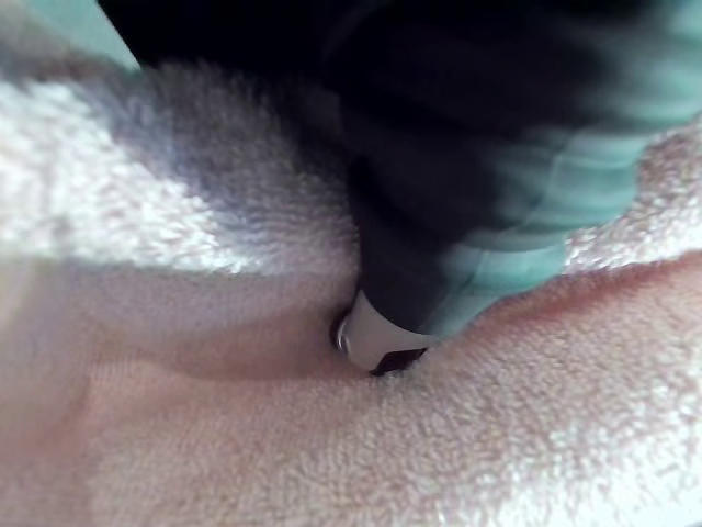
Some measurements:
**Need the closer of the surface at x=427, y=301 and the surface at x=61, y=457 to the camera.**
the surface at x=427, y=301

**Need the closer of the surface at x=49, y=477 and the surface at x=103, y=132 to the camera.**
the surface at x=103, y=132

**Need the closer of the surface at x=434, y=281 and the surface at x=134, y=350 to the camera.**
the surface at x=434, y=281

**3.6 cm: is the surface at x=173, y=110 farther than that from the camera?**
yes

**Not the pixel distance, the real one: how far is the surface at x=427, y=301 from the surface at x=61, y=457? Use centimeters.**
12.3 cm

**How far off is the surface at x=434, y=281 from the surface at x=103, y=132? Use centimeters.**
7.8 cm

